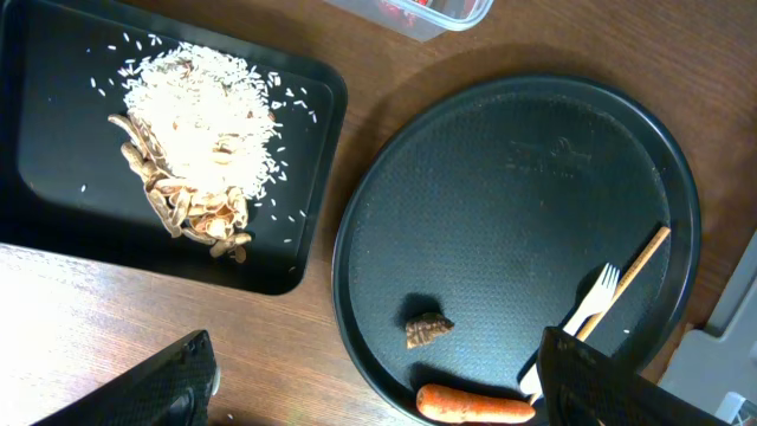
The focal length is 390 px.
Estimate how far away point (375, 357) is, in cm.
38.0
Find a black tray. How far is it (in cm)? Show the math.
Position in the image: (522, 189)
Opposite edges: (333, 285), (696, 191)
Apparent size = sqrt((696 - 333)^2 + (285 - 191)^2) = 375 px
Actual size ≈ 35.7 cm
Distance from the camera = focal length * actual size / apparent size = 390 * 35.7 / 375 = 37.1 cm
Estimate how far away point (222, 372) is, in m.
0.366
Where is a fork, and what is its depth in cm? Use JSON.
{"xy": [597, 301], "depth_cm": 39.4}
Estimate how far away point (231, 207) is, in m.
0.323
